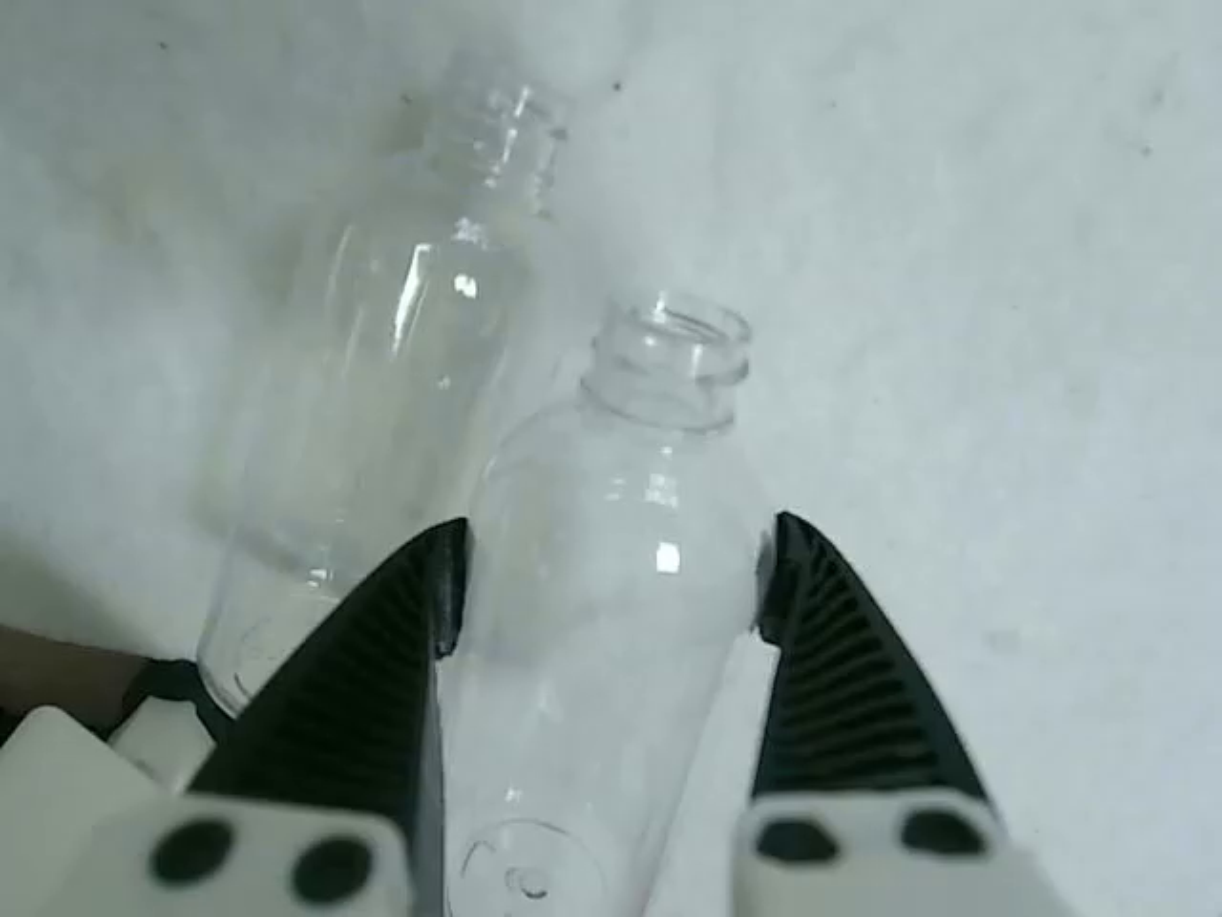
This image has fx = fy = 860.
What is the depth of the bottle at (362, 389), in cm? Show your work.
True span ≈ 4.0 cm
Opposite edges: (275, 366), (480, 421)
Span in the image = √((480 - 275)² + (421 - 366)²) = 212 px
Distance = focal length · true span / span in the image = 860 · 4.0 / 212 = 16.2 cm
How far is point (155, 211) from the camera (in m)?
0.156
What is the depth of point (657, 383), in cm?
17.2
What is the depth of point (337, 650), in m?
0.105
